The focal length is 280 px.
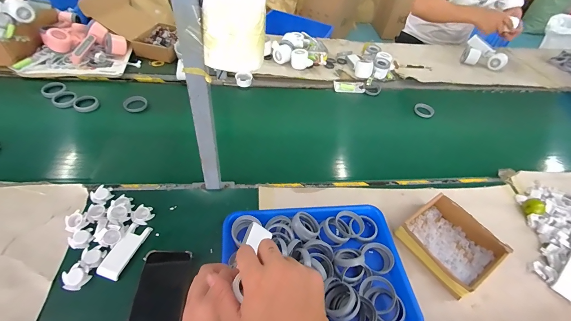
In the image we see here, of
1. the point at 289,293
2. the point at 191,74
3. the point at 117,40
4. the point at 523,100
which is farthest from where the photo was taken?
the point at 523,100

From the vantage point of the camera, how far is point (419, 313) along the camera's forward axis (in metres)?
0.477

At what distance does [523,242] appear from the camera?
24.82 inches

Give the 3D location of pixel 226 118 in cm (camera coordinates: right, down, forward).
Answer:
(-21.1, -15.2, 99.5)

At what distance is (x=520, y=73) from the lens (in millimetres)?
1190

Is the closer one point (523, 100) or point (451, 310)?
point (451, 310)

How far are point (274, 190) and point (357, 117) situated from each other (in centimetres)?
49.5

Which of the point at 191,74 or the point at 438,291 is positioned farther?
the point at 438,291

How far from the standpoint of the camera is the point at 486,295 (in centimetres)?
53.5

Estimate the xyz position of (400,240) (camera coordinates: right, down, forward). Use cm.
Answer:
(24.1, 16.8, 58.2)

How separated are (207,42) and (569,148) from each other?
3.896ft

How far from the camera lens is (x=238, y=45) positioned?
355mm

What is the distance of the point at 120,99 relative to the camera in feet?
2.694

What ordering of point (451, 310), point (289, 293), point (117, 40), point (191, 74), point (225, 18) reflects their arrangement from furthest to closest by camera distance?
point (117, 40) → point (451, 310) → point (191, 74) → point (225, 18) → point (289, 293)

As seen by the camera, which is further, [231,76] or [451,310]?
[231,76]

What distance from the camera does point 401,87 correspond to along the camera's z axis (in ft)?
3.314

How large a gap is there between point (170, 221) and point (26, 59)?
807 millimetres

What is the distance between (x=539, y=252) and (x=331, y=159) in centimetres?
61.1

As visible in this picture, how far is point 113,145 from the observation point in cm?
73.3

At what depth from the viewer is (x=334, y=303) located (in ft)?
1.575

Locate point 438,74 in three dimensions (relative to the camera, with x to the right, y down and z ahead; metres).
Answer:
(0.608, -0.342, 1.108)

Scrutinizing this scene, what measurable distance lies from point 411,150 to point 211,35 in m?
0.807

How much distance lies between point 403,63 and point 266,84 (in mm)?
592
